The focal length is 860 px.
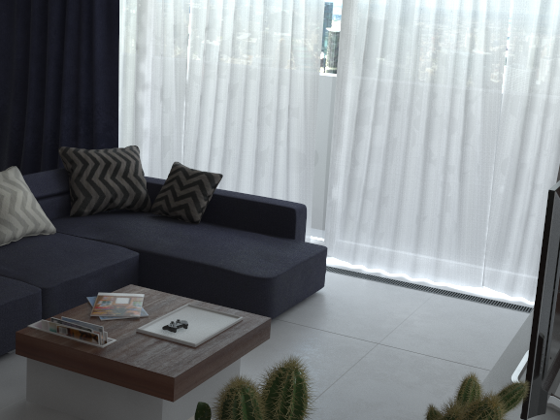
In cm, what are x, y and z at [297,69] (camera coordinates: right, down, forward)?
(12, -100, 607)

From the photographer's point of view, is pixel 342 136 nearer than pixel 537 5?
No

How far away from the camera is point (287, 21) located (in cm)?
606

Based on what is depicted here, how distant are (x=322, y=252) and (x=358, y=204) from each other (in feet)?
2.54

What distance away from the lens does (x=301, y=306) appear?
5220 mm

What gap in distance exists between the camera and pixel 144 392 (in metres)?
3.39

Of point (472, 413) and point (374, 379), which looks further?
point (374, 379)

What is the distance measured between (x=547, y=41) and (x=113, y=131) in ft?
11.2

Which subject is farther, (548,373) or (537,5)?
(537,5)

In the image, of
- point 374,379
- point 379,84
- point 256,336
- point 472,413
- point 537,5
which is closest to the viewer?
point 472,413

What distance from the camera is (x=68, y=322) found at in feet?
12.0

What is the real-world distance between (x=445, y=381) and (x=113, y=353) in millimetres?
1705

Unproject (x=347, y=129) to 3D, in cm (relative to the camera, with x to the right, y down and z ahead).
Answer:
(47, -56, 595)

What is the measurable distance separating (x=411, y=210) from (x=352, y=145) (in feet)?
1.98

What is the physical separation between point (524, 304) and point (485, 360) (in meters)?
1.09

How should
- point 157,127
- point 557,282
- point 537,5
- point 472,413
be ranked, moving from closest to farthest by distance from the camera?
point 472,413
point 557,282
point 537,5
point 157,127

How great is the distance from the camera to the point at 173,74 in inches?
260

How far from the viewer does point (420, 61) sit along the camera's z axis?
561 centimetres

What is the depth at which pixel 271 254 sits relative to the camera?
5.15m

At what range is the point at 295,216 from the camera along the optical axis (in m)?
5.55

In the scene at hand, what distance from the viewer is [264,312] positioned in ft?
15.8

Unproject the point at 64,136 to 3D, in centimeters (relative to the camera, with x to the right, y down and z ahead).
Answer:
(-176, -61, 701)

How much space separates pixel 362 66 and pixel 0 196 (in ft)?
8.11
